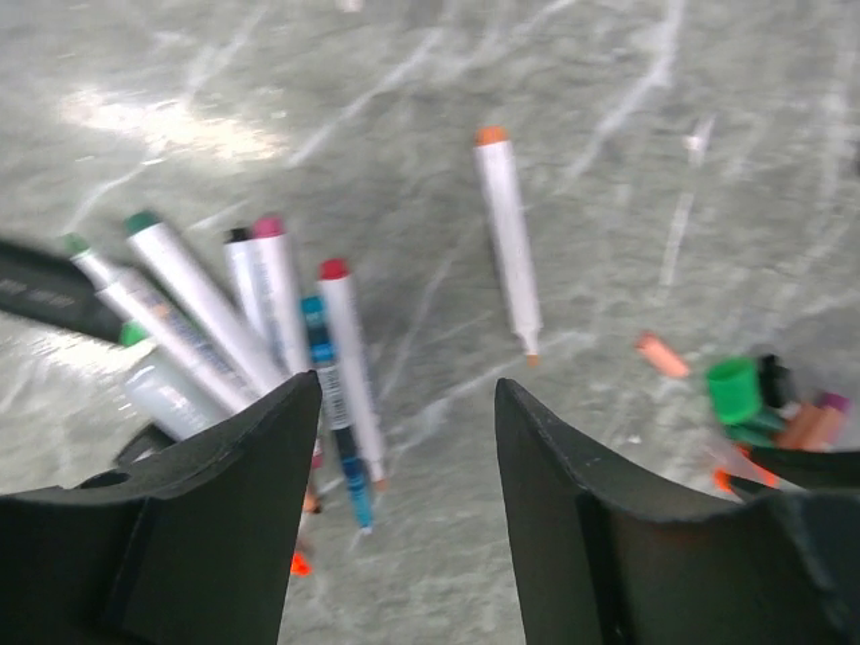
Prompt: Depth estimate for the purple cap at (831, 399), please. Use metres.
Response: It's 0.323 m away.

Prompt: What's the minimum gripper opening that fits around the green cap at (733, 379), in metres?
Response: Approximately 0.027 m.

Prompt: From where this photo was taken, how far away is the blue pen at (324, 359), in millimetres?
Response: That's 227 mm.

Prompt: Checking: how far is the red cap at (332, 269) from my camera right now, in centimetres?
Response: It's roughly 21.9 cm from the lens.

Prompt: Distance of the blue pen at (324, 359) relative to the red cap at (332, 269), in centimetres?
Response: The distance is about 3.9 cm.

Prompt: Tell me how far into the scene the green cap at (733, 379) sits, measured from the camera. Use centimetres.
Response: 28.6 cm, roughly.

